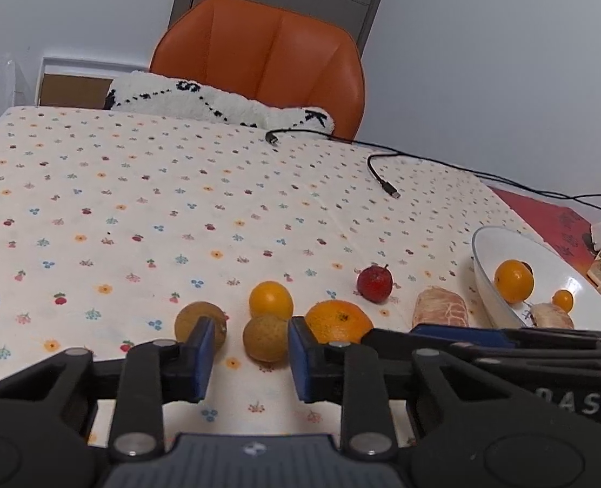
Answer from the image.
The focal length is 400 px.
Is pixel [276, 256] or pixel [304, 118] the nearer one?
Pixel [276, 256]
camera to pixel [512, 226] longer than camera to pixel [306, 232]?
Yes
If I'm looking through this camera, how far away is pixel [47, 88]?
1235 millimeters
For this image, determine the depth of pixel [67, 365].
83 millimeters
